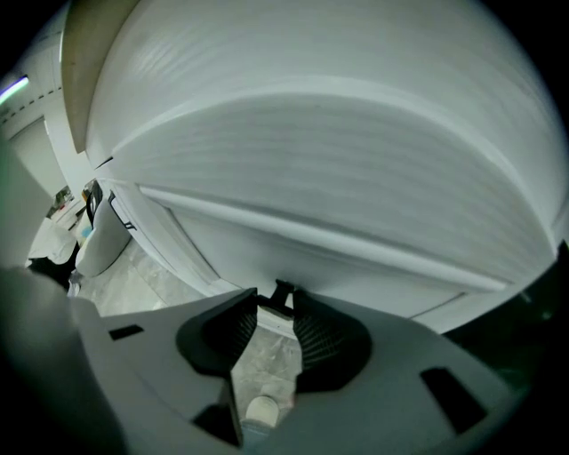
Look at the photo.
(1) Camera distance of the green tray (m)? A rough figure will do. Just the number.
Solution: Can't see any green tray
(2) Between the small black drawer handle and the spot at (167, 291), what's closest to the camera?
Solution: small black drawer handle
